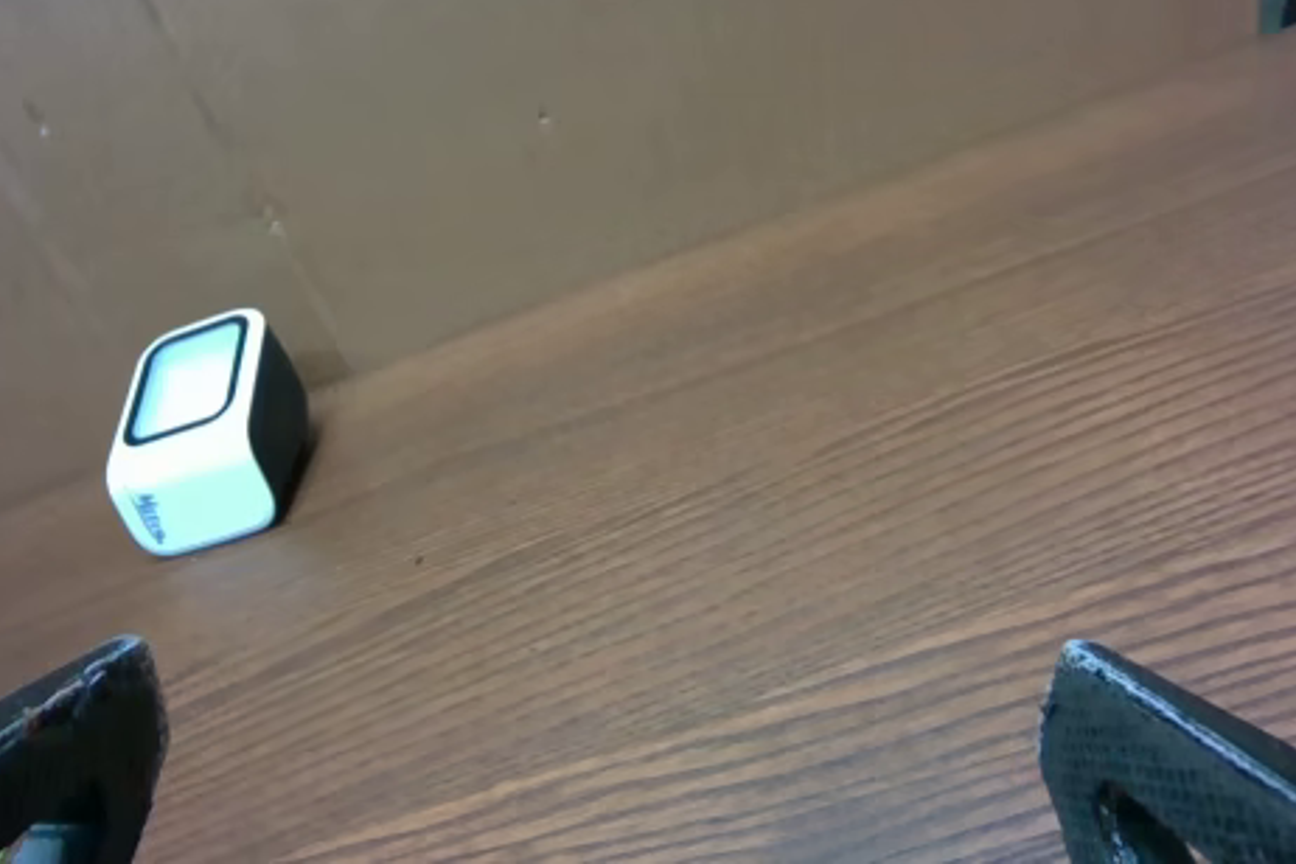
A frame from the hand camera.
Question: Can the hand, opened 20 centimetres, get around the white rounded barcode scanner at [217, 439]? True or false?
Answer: True.

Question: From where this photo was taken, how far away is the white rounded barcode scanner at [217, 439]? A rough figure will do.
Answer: 49 centimetres.

